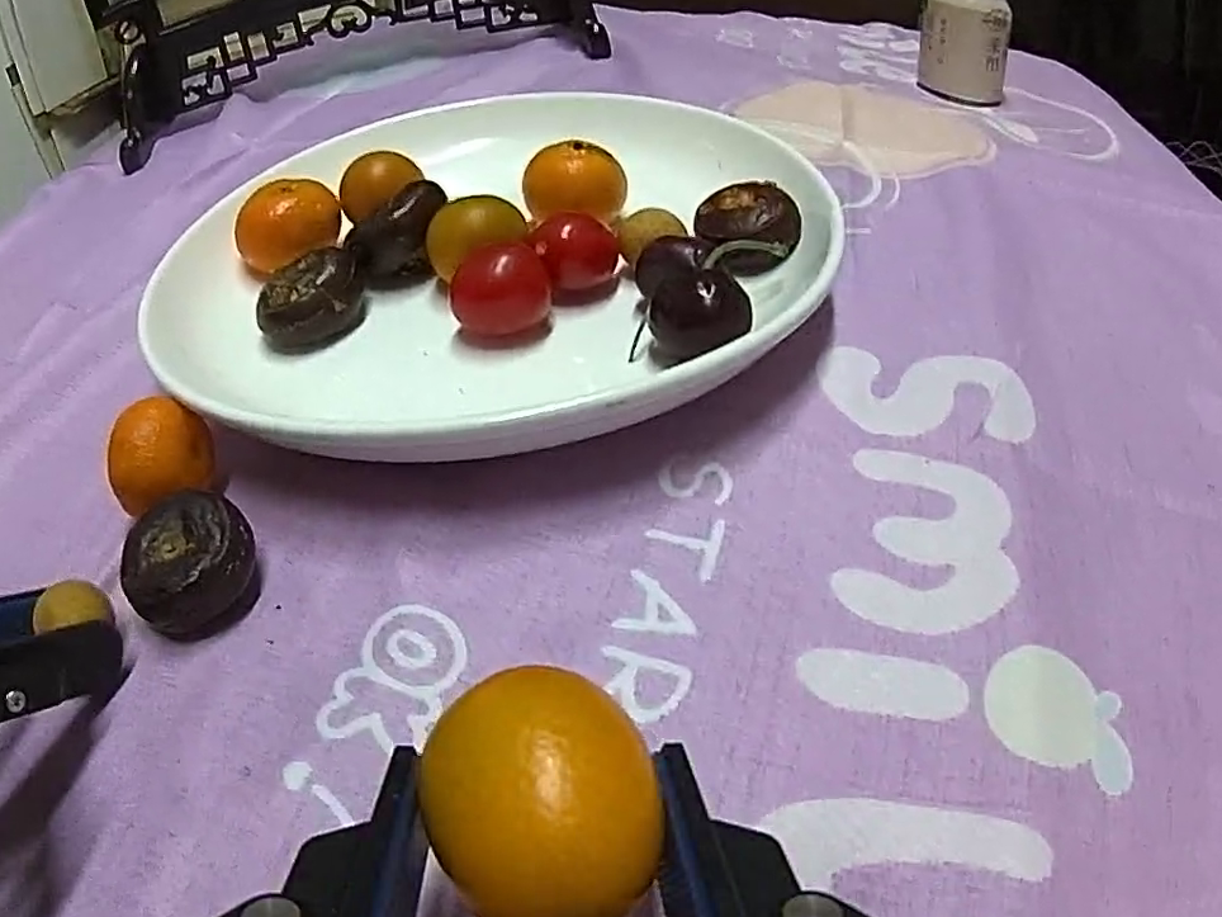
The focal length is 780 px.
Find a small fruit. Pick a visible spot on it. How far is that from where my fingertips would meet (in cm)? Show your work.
Where the fingertips would meet: pixel (551, 786), depth ≈ 12.9 cm
Small fruit: pixel (538, 788), depth ≈ 9.6 cm
Ahead = object depth - fingertip depth = 9.6 - 12.9 = -3.3 cm
Right of the fingertips ≈ -0.2 cm
Down from the fingertips ≈ -0.9 cm
Total distance = √(ahead² + right² + down²) = √((-3.3)² + (-0.2)² + (-0.9)²) = 3.4 cm
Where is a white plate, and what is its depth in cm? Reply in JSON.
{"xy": [403, 393], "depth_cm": 23.5}
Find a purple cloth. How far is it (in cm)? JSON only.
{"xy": [1051, 594], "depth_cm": 16.9}
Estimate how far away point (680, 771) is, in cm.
10.6
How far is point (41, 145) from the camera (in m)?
1.121
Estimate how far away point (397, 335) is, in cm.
25.6
